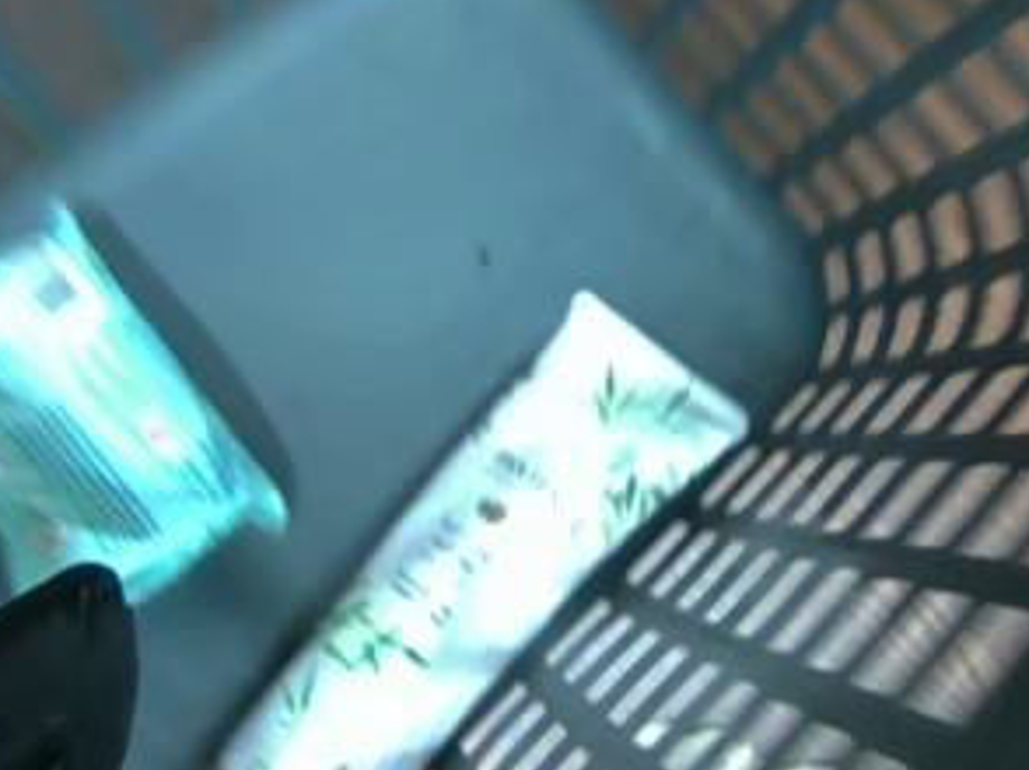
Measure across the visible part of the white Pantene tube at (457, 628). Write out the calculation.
True size ≈ 5.6 cm
Endpoints: (371, 560), (505, 667)
Apparent size = √((505 − 371)² + (667 − 560)²) = 171 px
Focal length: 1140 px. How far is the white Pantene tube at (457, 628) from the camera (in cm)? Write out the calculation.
Depth = focal length × true size ÷ apparent size = 1140 × 5.6 ÷ 171 = 37.3 cm
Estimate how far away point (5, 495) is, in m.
0.327
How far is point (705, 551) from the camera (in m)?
0.351
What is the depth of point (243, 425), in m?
0.377
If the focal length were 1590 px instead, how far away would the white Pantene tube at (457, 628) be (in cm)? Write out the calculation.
Depth = focal length × true size ÷ apparent size = 1590 × 5.6 ÷ 171 = 52.1 cm
